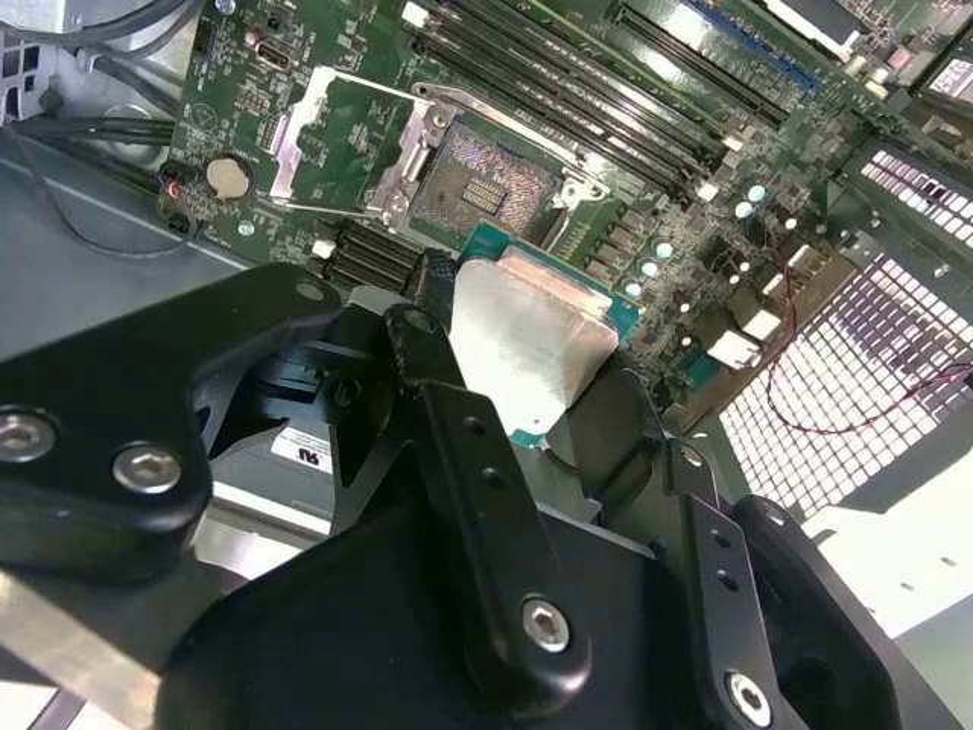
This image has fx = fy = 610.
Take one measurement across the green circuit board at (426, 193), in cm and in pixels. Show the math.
Real size ~ 31.7 cm
Edges: (177, 193), (823, 193)
Apparent size = 823 - 177 = 646 px
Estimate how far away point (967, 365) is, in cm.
21.1
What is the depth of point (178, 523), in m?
0.059
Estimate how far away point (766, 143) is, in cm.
27.7
